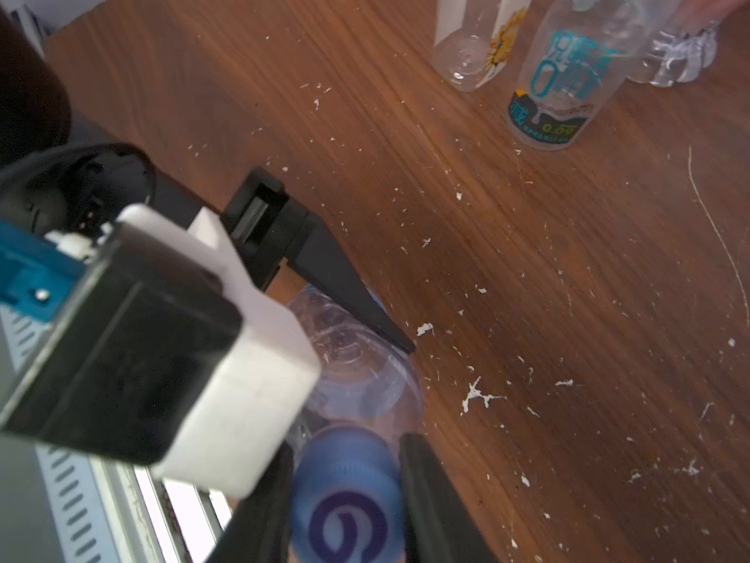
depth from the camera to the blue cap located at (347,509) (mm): 72
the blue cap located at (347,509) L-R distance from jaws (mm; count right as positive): +3
